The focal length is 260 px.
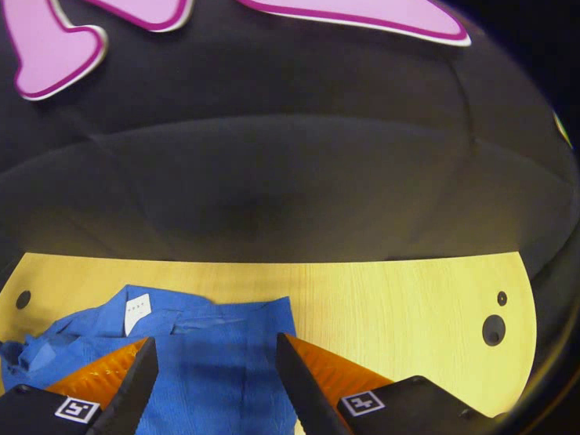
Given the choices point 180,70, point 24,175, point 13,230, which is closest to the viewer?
point 180,70

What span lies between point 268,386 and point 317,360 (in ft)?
0.465

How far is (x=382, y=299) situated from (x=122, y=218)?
365 mm

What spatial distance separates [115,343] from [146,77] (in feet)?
1.159

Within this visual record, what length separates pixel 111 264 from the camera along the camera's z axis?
357mm

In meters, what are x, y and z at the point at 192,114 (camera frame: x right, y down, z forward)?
(-0.069, -0.094, 0.171)

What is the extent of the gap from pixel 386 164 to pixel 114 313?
0.408 metres

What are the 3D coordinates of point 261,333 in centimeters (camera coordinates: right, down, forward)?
(-2.5, 14.8, 25.6)

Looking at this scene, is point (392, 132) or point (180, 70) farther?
point (392, 132)

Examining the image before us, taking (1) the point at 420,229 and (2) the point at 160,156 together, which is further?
(1) the point at 420,229

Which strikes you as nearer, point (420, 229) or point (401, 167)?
point (401, 167)

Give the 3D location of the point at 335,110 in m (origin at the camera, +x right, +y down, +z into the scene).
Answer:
(0.040, -0.090, 0.173)

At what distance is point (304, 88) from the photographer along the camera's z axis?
159 mm

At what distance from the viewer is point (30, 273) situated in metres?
0.326

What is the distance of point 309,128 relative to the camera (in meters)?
0.187

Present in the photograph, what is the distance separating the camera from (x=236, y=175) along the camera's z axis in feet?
0.739

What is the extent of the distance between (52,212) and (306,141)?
0.368 meters

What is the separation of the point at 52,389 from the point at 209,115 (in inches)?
8.65

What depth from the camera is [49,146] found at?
16.6cm

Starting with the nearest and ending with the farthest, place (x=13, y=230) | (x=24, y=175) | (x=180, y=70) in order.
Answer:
(x=180, y=70)
(x=24, y=175)
(x=13, y=230)

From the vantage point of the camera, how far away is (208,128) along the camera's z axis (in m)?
0.184

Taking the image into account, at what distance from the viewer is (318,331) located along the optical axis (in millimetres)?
273

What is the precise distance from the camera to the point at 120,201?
245 millimetres
